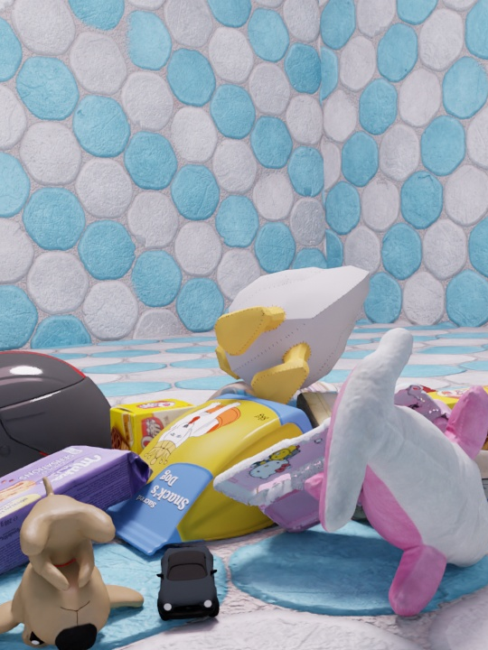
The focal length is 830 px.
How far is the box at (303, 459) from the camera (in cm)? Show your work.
Edge pixels: (245, 504), (441, 401)
True size ≈ 19.4 cm
Size in the image = sqrt((441 - 245)^2 + (504 - 401)^2) = 221 px
Distance = focal length * true size / size in the image = 830 * 19.4 / 221 = 72.9 cm
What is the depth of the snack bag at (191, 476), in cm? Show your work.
Edge pixels: (118, 537), (306, 416)
True size ≈ 22.8 cm
Size in the image = sqrt((306 - 118)^2 + (537 - 416)^2) = 224 px
Distance = focal length * true size / size in the image = 830 * 22.8 / 224 = 84.5 cm
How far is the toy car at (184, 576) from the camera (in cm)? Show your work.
Edge pixels: (188, 542), (188, 619)
True size ≈ 6.0 cm
Size in the image = 619 - 542 = 77 px
Distance = focal length * true size / size in the image = 830 * 6.0 / 77 = 64.7 cm
